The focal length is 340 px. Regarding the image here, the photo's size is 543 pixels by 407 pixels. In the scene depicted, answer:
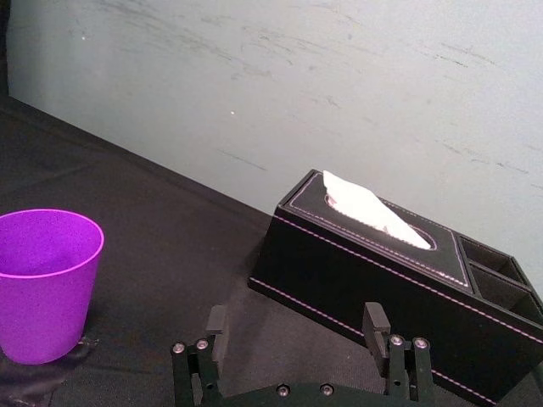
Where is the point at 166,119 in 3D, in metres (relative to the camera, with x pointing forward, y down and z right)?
(0.752, -0.203, -0.244)

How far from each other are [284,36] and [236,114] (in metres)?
0.178

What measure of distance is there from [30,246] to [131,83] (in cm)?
64.1

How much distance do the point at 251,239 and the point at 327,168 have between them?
32.3 cm

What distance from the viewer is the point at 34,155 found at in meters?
0.406

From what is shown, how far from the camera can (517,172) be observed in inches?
22.26

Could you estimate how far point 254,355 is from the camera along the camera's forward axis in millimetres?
262

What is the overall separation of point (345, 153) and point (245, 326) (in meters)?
0.448

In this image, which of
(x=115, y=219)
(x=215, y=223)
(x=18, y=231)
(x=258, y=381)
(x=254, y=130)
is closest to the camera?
(x=18, y=231)

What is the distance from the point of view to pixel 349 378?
27.1cm

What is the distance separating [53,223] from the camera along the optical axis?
8.49 inches

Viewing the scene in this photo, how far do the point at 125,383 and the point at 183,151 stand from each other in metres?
0.616

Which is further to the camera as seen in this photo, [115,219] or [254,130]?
[254,130]

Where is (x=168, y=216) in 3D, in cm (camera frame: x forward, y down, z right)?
(38.5, 0.9, -12.3)

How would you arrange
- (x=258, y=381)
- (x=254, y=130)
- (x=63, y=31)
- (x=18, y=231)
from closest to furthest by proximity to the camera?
(x=18, y=231)
(x=258, y=381)
(x=254, y=130)
(x=63, y=31)

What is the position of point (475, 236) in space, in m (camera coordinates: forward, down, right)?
(0.628, 0.053, 0.380)

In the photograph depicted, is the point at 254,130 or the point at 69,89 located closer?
the point at 254,130

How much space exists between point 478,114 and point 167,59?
608 millimetres

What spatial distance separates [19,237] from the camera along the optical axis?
0.678 ft

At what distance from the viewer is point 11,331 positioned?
0.183 m

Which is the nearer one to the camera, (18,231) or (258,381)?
(18,231)

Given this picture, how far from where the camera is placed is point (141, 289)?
0.282 metres

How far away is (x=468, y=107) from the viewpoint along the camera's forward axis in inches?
21.83
